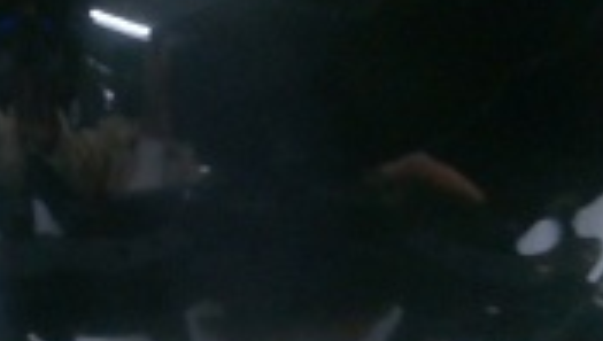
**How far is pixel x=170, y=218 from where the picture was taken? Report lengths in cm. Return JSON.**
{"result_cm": 4.9}

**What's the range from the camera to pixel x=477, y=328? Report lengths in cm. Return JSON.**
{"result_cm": 5.8}

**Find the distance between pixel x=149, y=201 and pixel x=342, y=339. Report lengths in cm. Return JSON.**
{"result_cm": 1.7}

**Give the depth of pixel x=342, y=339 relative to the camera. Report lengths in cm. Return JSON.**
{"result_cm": 5.4}

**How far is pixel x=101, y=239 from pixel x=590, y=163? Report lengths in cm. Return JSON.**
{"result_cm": 3.4}

